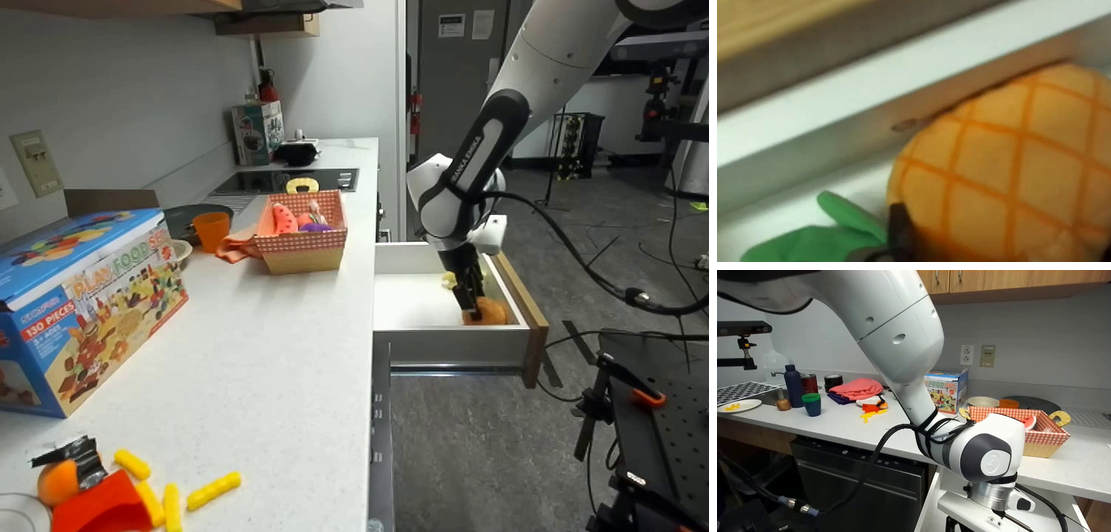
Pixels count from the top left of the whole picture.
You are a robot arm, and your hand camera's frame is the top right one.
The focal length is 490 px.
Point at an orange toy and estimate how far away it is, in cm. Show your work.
Pixel: (1021, 181)
Endpoints: (940, 116), (1104, 250)
Apparent span = √((1104 - 940)² + (250 - 116)²) = 212 px
Real span ≈ 6.5 cm
Depth = focal length × real span / apparent span = 490 × 6.5 / 212 = 15.0 cm
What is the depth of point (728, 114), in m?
0.13
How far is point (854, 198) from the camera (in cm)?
21.8
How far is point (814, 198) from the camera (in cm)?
21.9
